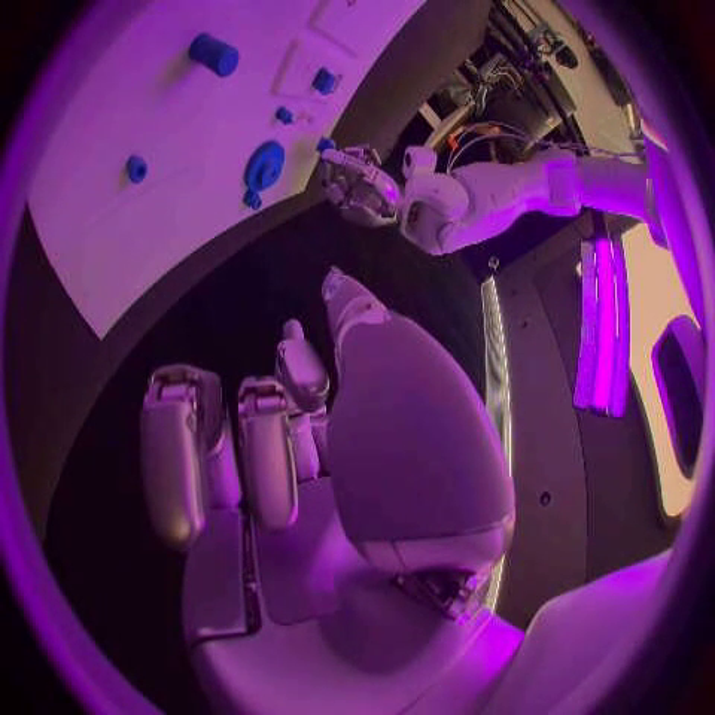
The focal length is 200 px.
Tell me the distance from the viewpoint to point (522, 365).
Approx. 55.3 inches.
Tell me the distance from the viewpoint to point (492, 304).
Approx. 82.5 inches.
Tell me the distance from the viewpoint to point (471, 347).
Approx. 62.4 inches.
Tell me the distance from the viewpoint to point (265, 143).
Approx. 7.0 inches.
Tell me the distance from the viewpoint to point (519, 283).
Approx. 72.2 inches.
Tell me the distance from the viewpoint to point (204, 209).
Approx. 6.8 inches.
